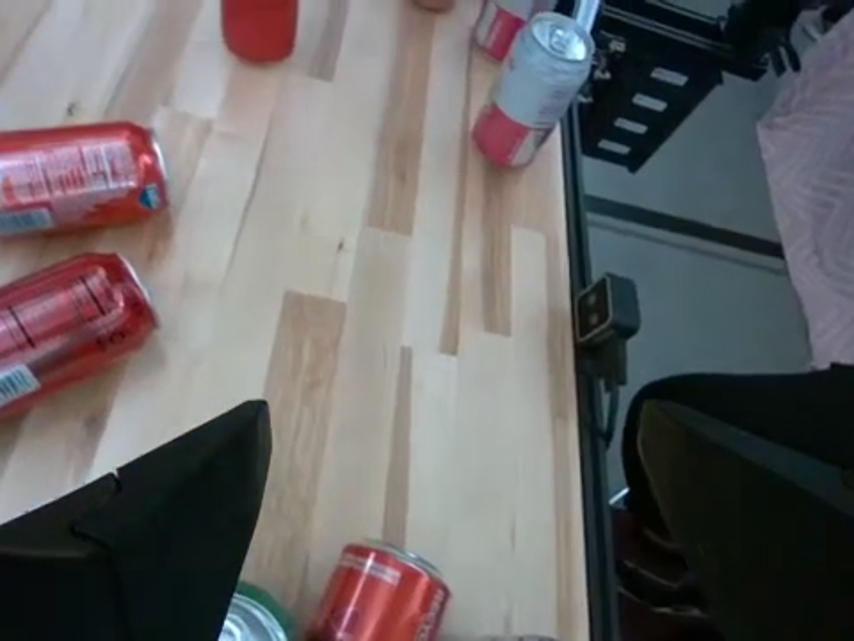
To get my fingers lined up with the red can at pixel column 25, row 339, which way and how far do I move sideways?
20.6 cm left

After a 10 cm push forward along its pointing axis, is the end effector still shy of the red can at pixel column 25, row 339? Write 1 for yes and 0 for no.
1

